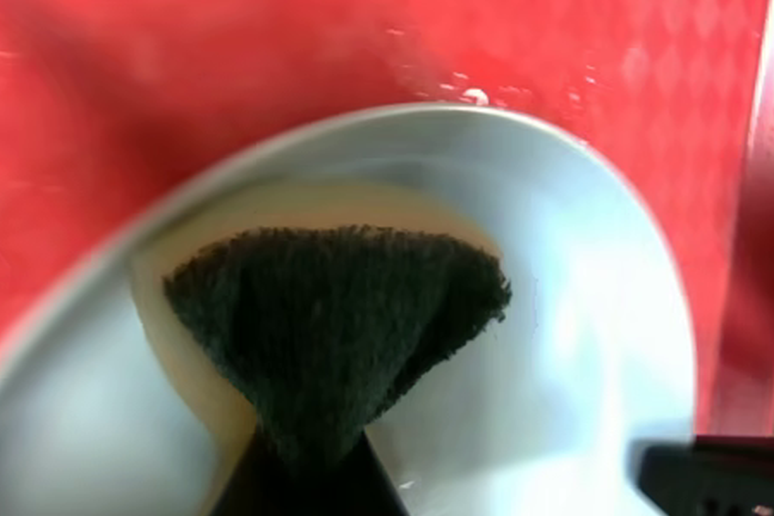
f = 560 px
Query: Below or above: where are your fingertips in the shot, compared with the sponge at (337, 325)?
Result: below
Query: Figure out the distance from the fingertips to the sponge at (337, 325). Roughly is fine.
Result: about 1 in
